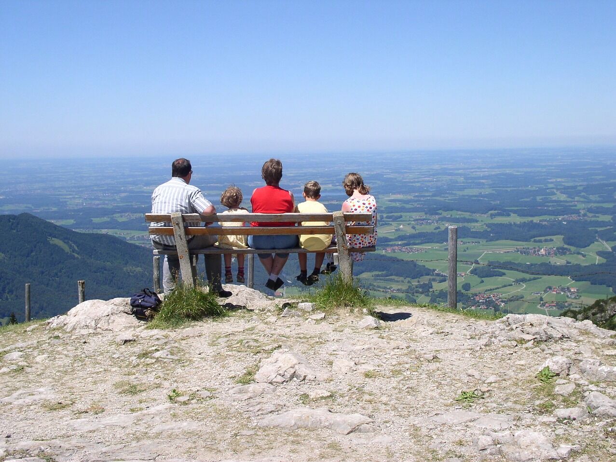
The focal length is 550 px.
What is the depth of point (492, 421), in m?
3.916
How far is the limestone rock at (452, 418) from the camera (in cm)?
406.6
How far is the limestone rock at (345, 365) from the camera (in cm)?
525.4
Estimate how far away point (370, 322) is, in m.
6.625
